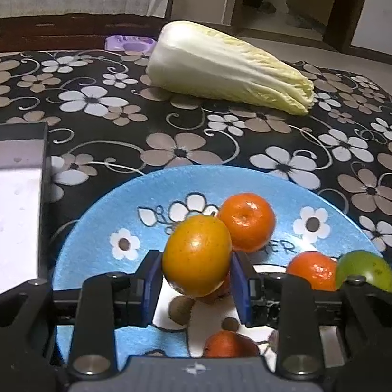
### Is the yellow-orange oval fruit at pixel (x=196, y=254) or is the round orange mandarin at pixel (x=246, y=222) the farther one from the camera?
The round orange mandarin is the more distant one.

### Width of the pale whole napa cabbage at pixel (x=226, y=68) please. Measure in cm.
Something like 7.4cm.

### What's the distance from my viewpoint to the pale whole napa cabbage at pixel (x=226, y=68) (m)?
I'd say 0.384m.

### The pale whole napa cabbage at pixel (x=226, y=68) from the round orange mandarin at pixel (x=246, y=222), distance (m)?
Around 0.221m.

